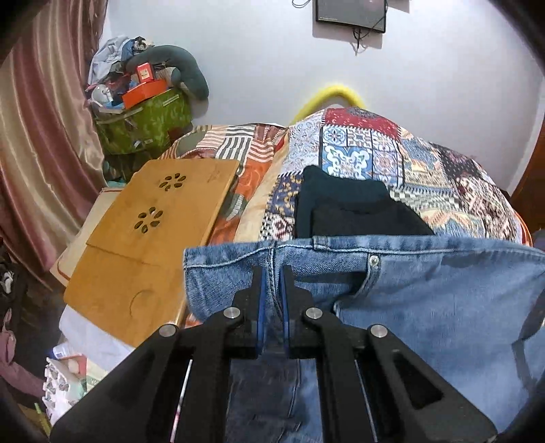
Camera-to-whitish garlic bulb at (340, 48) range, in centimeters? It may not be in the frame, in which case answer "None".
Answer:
None
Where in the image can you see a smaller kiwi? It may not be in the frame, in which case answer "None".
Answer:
None
Find the patchwork cover. Give the pixel, then the depth in centimeters. It may not be in the frame, in which case answer "None".
Answer:
(374, 150), 46.4 cm
Who's farther from the camera here, the wooden lap tray at (149, 232) or point (217, 263)? It may not be in the frame, in which case answer "None".
Answer:
The wooden lap tray at (149, 232).
what depth is the metal button at
Answer in centimeters. It may not be in the frame, in which case answer "None".
Answer:
12.4 cm.
